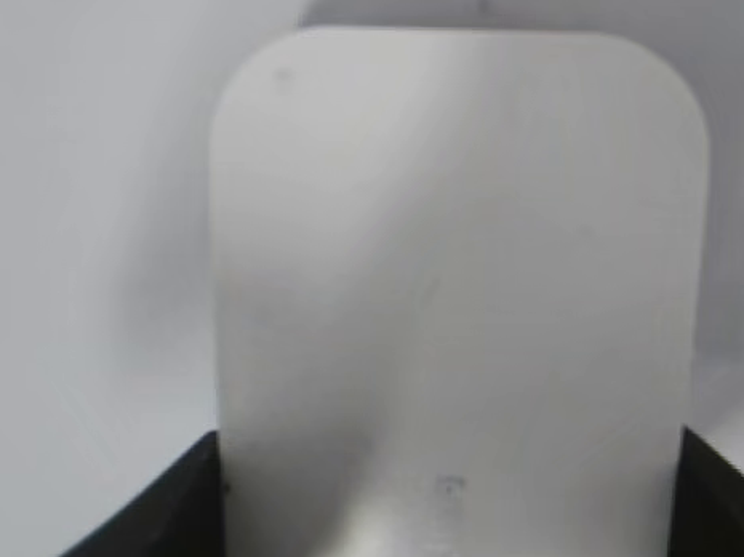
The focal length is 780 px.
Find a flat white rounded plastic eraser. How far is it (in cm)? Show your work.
Position in the image: (455, 364)
Endpoints: (218, 378), (688, 378)
Size in pixels = 688 - 218 = 470 px
Physical size: about 6.1 cm
Depth = focal length * physical size / size in pixels = 780 * 6.1 / 470 = 10.1 cm
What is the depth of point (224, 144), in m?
0.10
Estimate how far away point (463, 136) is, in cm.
9.5
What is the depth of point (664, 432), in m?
0.10
